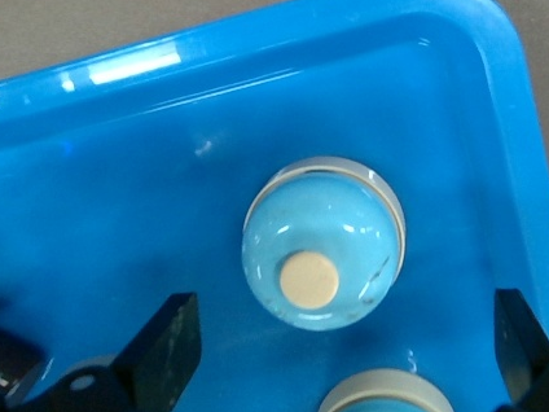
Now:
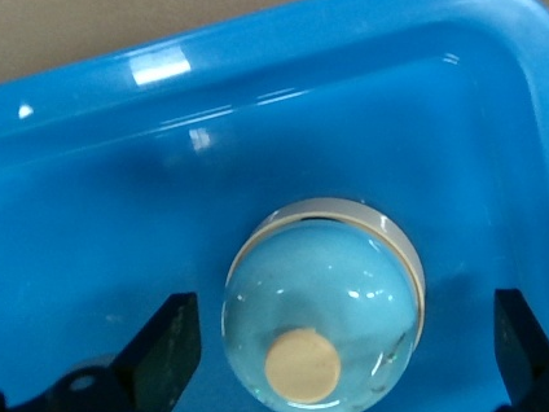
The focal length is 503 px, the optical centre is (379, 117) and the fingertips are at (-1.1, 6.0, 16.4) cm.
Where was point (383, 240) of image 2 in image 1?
[372, 188]
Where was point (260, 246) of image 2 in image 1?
[271, 195]
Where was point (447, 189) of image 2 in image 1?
[423, 150]
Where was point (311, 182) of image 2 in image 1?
[311, 145]
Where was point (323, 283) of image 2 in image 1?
[324, 219]
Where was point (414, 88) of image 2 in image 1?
[396, 67]
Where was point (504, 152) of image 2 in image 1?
[468, 118]
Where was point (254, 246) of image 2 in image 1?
[266, 195]
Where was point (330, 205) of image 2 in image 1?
[328, 161]
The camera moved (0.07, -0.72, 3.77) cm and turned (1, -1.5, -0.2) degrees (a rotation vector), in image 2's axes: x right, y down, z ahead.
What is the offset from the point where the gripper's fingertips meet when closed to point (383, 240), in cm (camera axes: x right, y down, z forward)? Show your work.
Same point in image 1: (372, 188)
Lens distortion: small
Without the rotation = (372, 188) rotated by (-1, 1.5, 0.2) degrees = (385, 197)
Parallax in y = 197 − 240 = -43 px
Pixels from centre = 197 − 117 = 80 px
Depth = (focal length × move down − pixels from centre × move ahead) / parallax = (503 × (-0.72) − 80 × 3.77) / (-43) = (-362.16 − 301.6) / (-43) = -663.76 / (-43) = 15.4 cm
Right of the camera = (x − centre x) × depth / focal length = (383 − 379) × 15.4 / 503 = 0.1 cm
Down from the camera = (y − centre y) × depth / focal length = (240 − 117) × 15.4 / 503 = 3.8 cm
From the fingertips = (right, down, depth) − fingertips = (0.1, 3.8, 15.4) − (-1.1, 6.0, 16.4) = (1.2, -2.2, -1.0) cm
Is that point where the fingertips would close? no
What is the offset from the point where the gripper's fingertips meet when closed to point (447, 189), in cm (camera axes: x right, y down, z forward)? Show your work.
Same point in image 1: (423, 150)
Lens distortion: small
Without the rotation = (423, 150) rotated by (-1, 1.5, 0.2) degrees = (436, 159)
Parallax in y = 159 − 189 = -30 px
Pixels from centre = 159 − 117 = 42 px
Depth = (focal length × move down − pixels from centre × move ahead) / parallax = (503 × (-0.72) − 42 × 3.77) / (-30) = (-362.16 − 158.34) / (-30) = -520.5 / (-30) = 17.4 cm
Right of the camera = (x − centre x) × depth / focal length = (447 − 379) × 17.4 / 503 = 2.4 cm
Down from the camera = (y − centre y) × depth / focal length = (189 − 117) × 17.4 / 503 = 2.5 cm
From the fingertips = (right, down, depth) − fingertips = (2.4, 2.5, 17.4) − (-1.1, 6.0, 16.4) = (3.5, -3.5, 1.0) cm
Is that point where the fingertips would close? no
